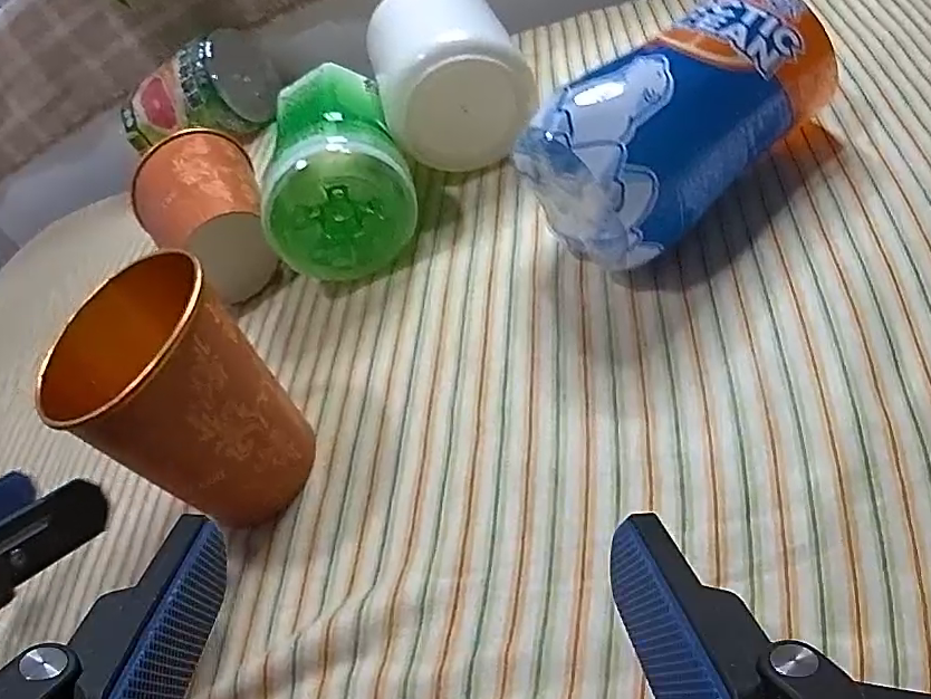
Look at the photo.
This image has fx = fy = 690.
With y measured upward from the image's bottom edge, is the y of the green bottle @ x=342, y=209 greater than the y of the cup @ x=150, y=371? Answer: Yes.
Subtracting the camera distance of the green bottle @ x=342, y=209 from that of the cup @ x=150, y=371, is the result negative or positive? Answer: Negative.
Imagine showing someone this image flipped left-to-right; which object would they see farther left, the green bottle @ x=342, y=209 or the cup @ x=150, y=371? Answer: The green bottle.
Switching this landscape shot to portrait by rotating it 90 degrees to the right, is the cup @ x=150, y=371 above or below the green bottle @ x=342, y=209? Answer: Above.
Which wording, closer to or farther from, turns 'the cup @ x=150, y=371 is ___ the lens than the green bottle @ x=342, y=209' into a correct statement? Answer: Closer to.
